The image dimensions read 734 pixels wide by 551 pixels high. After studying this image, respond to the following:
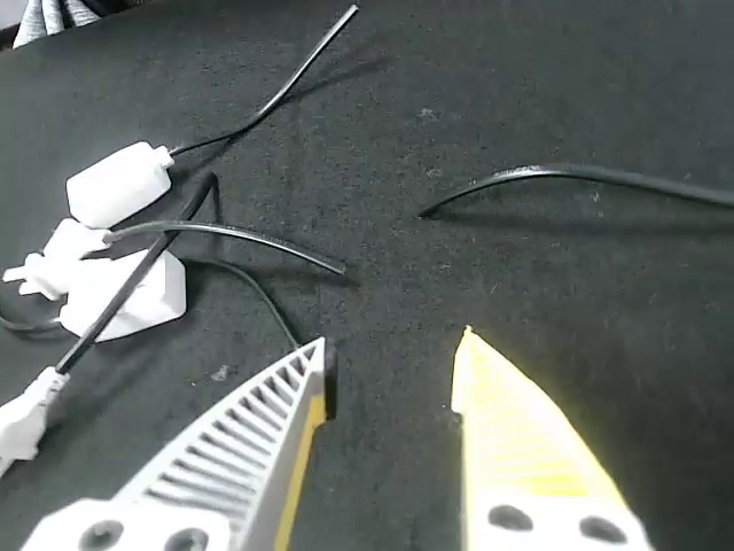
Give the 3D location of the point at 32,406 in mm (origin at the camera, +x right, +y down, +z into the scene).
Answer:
(-131, 56, 213)

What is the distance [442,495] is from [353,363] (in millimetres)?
55

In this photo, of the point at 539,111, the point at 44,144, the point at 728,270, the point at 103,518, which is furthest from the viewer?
the point at 44,144

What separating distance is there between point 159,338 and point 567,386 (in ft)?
0.542

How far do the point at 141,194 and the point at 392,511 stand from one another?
0.199m

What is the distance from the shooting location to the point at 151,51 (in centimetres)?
35.9

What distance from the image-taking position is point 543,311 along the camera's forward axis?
0.187 meters

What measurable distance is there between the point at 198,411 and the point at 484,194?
146mm

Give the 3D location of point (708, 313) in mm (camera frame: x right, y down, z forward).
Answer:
(116, 15, 172)

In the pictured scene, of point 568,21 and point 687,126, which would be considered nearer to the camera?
point 687,126

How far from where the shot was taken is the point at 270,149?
273 millimetres

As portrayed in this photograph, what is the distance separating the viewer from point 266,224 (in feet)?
0.807

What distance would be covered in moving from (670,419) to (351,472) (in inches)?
3.99

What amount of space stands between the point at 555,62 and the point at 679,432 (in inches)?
6.84

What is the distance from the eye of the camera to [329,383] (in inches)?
4.77

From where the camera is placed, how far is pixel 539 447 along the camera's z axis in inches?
3.47

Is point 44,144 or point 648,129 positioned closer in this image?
point 648,129

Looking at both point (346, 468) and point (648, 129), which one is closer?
point (346, 468)

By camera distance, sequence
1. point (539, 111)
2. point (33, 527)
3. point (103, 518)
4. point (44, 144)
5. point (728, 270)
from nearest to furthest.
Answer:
point (103, 518)
point (728, 270)
point (33, 527)
point (539, 111)
point (44, 144)

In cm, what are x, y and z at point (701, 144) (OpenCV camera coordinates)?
(13.6, -4.9, 20.5)

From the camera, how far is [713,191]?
0.629 ft

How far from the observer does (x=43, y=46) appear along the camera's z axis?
1.341 feet

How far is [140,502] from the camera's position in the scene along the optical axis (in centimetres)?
7.9
